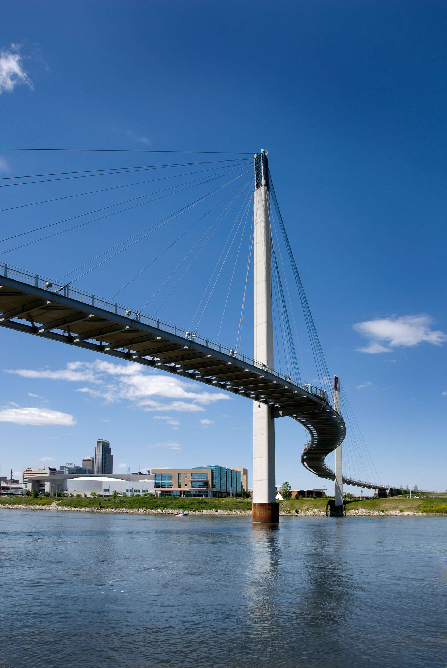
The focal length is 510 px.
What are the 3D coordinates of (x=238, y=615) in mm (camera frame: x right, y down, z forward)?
(464, 8550, 15516)

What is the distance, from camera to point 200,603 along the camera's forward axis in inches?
678

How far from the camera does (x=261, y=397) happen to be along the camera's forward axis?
57.2 metres

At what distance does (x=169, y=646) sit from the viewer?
40.8 feet

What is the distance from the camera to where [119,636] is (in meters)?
13.1

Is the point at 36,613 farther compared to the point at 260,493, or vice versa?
the point at 260,493

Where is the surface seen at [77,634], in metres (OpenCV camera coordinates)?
(-3.82, 7.87, 13.39)

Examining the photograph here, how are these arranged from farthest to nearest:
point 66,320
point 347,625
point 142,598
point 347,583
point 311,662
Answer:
point 66,320
point 347,583
point 142,598
point 347,625
point 311,662

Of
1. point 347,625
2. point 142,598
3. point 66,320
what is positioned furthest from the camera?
point 66,320

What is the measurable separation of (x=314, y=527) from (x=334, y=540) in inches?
876

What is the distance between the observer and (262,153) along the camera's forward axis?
63.5 metres

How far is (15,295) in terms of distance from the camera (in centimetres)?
3047

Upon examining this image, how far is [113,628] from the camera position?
45.7 feet

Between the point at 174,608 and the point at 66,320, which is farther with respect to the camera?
the point at 66,320

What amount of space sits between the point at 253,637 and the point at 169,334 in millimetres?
27461

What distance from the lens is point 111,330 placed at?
37.9 metres

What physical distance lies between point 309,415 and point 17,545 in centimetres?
4143

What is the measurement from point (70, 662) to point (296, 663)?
5.02m

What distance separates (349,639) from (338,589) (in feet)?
24.4

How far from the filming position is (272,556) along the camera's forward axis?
30.7 metres

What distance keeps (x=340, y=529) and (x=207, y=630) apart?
52448mm

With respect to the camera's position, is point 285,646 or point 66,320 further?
point 66,320

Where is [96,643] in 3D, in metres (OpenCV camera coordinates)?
(-3.13, 7.63, 12.60)
